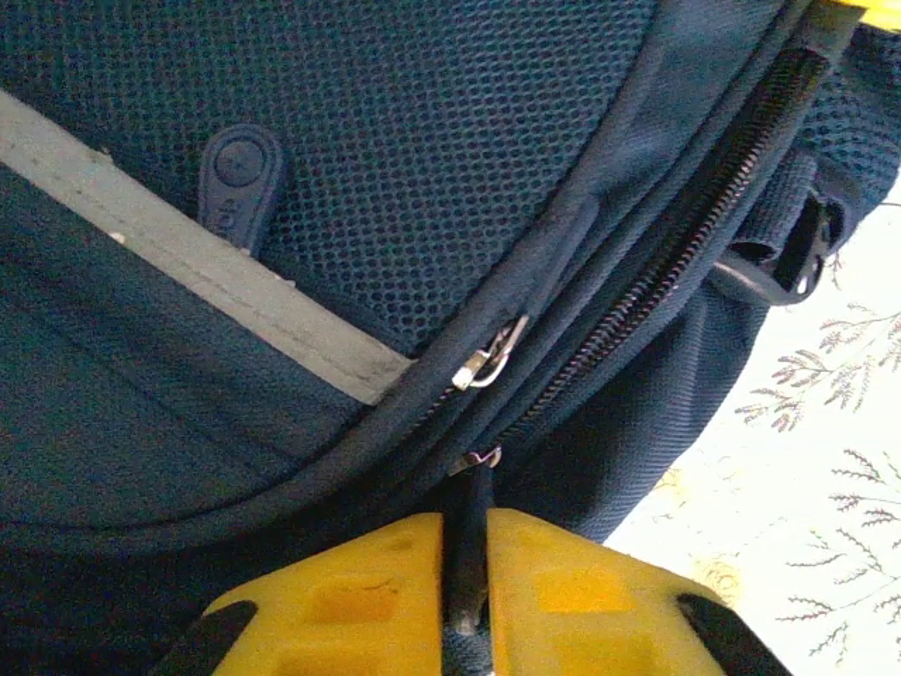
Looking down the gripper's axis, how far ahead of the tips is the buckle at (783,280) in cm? 5.2 centimeters
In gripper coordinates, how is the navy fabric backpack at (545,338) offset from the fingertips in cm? right: 1.5 centimeters, then up: 2.6 centimeters, then forward: 2.4 centimeters
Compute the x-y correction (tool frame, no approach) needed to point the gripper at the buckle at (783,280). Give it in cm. right: 7.5 centimeters, then up: 2.8 centimeters
